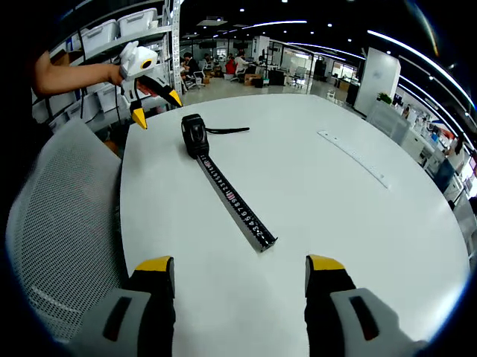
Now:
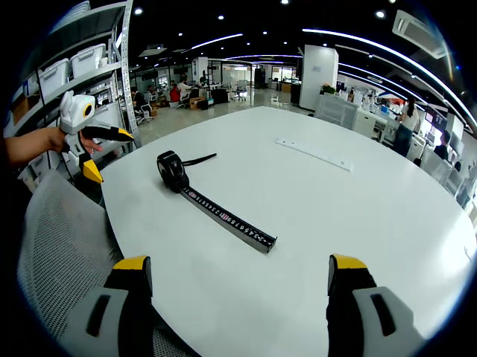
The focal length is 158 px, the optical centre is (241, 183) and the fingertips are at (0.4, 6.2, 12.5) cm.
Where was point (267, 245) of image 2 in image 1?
[263, 244]
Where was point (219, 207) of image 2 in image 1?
[228, 183]
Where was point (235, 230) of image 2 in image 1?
[235, 215]
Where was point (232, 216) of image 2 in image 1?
[238, 197]
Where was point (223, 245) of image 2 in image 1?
[221, 228]
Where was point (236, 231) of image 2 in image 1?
[236, 216]
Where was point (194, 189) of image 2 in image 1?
[210, 158]
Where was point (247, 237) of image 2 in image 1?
[245, 227]
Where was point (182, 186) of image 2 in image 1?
[200, 152]
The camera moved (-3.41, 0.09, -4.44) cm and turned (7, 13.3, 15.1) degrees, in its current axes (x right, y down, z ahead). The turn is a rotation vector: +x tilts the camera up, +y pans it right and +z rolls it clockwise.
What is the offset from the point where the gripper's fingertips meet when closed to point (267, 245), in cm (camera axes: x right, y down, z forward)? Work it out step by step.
In image 1: (263, 244)
Lens distortion: small
Without the rotation = (263, 244) rotated by (-7, -13.3, -15.1) degrees = (245, 262)
Disparity in x = 245 - 267 = -22 px
Pixels from centre = 245 - 241 = 4 px
Depth = (focal length * move right - pixels from centre * move ahead) / disparity = (158 * (-3.41) - 4 * (-4.44)) / (-22) = (-538.78 - (-17.76)) / (-22) = -521.02 / (-22) = 23.7 cm
Right of the camera: about 4.2 cm
Down from the camera: about 9.9 cm
From the fingertips = (right, down, depth) - fingertips = (4.2, 9.9, 23.7) - (0.4, 6.2, 12.5) = (3.8, 3.7, 11.2) cm
If I closed now, would that point be between the fingertips? no
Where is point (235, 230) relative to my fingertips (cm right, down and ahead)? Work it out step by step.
In image 1: (235, 215)
Lens distortion: small
Without the rotation = (235, 215) rotated by (-7, -13.3, -15.1) degrees = (209, 242)
Disparity in x = 209 - 235 = -26 px
Pixels from centre = 209 - 241 = -32 px
Depth = (focal length * move right - pixels from centre * move ahead) / disparity = (158 * (-3.41) - (-32) * (-4.44)) / (-26) = (-538.78 - 142.08) / (-26) = -680.86 / (-26) = 26.2 cm
Right of the camera: about -1.1 cm
Down from the camera: about 8.1 cm
From the fingertips = (right, down, depth) - fingertips = (-1.1, 8.1, 26.2) - (0.4, 6.2, 12.5) = (-1.5, 1.9, 13.7) cm
If I closed now, would that point be between the fingertips? no
